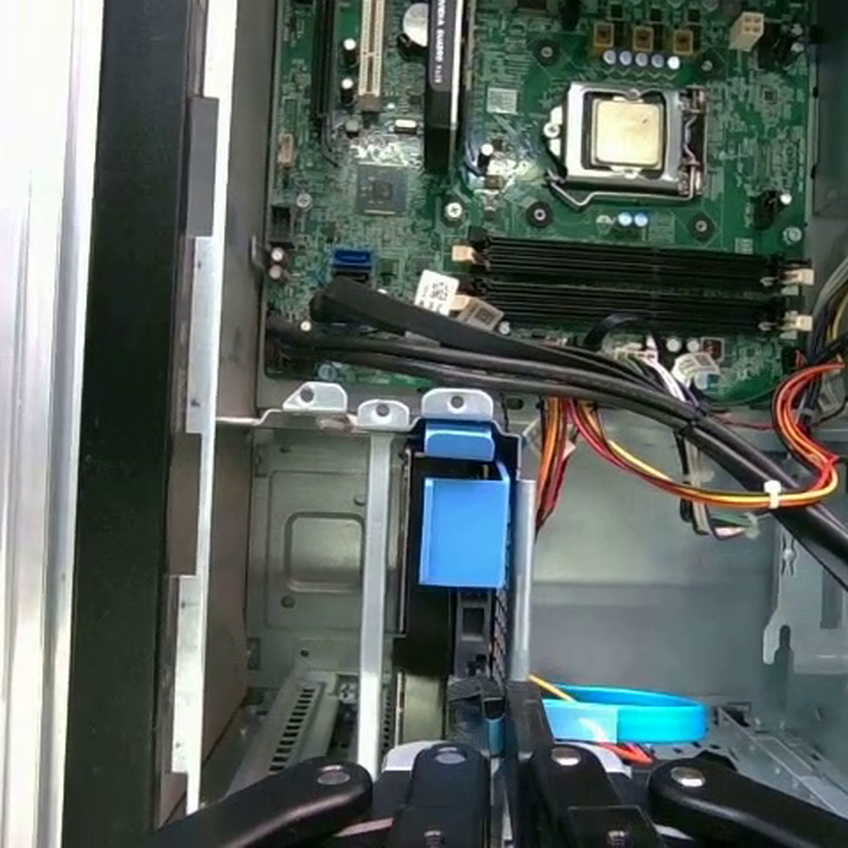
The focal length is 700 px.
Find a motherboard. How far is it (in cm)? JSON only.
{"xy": [536, 168], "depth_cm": 31.6}
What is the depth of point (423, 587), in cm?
17.2
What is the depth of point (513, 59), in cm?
31.6
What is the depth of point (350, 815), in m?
0.100
